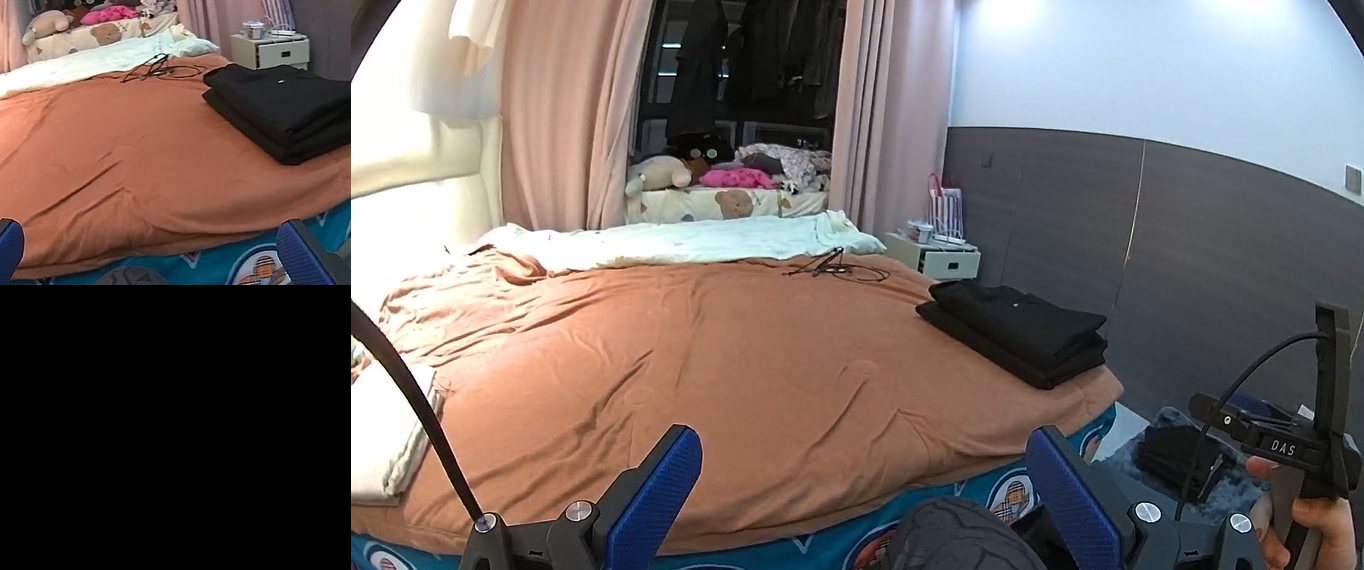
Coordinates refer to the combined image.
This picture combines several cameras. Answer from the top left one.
Question: Is the point at column 317, row 188 less than 30 cm away from where the picture was taken?
Answer: No

Question: Compare the depth of the point at column 319, row 189 and the point at column 171, row 225; which is closer to the camera?
Answer: point at column 171, row 225

Question: Which is nearer to the camera, would you say: the point at column 30, row 59 or the point at column 226, row 257?
Answer: point at column 226, row 257

Question: What's the distance from my viewpoint to the point at column 312, row 143, in cm? Digits only.
Answer: 58.4

Question: Determine whether the point at column 311, row 182 is located at a distance greater than 30 cm from the camera.
Answer: Yes

